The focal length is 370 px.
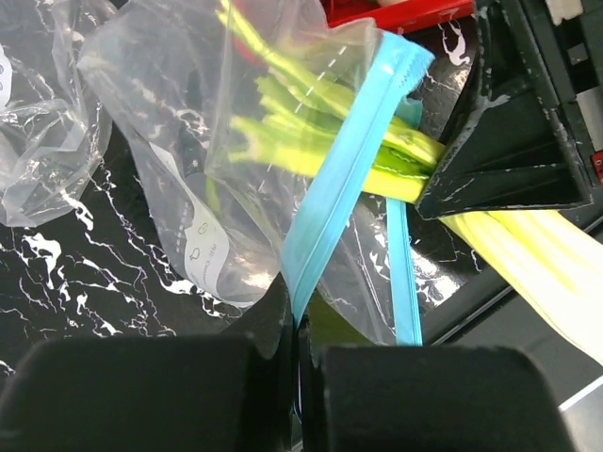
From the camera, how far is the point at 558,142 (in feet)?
0.463

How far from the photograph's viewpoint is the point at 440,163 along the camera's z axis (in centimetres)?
18.3

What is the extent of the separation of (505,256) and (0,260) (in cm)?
44.5

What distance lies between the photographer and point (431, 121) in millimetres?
345

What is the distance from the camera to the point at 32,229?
1.178 feet

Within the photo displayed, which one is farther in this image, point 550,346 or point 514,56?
point 550,346

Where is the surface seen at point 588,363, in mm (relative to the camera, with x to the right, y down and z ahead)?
(287, 134, 365)

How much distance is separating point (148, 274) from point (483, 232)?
0.303m

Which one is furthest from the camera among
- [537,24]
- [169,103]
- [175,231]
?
[175,231]

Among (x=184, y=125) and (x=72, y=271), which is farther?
(x=72, y=271)

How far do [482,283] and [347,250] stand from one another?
0.139 metres

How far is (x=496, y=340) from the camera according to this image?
365 mm

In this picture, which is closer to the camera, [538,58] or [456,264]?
[538,58]

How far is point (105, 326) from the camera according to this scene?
1.211ft

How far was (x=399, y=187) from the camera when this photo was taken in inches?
7.77

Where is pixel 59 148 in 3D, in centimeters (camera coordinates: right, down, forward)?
(-21.5, -7.2, 32.1)

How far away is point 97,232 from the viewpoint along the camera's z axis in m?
0.359

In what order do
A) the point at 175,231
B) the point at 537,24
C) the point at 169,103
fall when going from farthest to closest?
1. the point at 175,231
2. the point at 169,103
3. the point at 537,24

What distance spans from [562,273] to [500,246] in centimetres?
3.8

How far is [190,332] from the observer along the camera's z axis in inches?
14.55

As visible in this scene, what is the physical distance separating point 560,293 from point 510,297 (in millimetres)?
169

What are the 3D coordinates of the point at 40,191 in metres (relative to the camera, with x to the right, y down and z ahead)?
(-0.237, -0.034, 0.327)

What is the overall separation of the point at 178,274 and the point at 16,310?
17.1 centimetres
